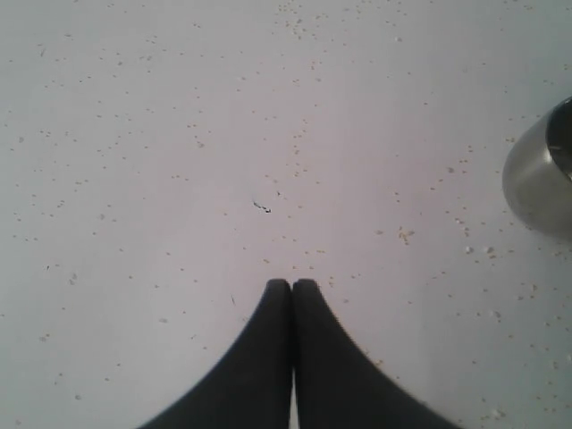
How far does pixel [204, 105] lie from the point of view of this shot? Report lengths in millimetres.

~380 millimetres

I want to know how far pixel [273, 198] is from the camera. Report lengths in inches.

~13.4 inches

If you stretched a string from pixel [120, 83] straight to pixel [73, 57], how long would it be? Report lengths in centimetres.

~5.9 centimetres

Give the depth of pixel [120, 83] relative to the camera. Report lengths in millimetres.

~398 millimetres

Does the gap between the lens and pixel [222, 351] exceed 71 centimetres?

no

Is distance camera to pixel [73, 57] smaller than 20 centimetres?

no

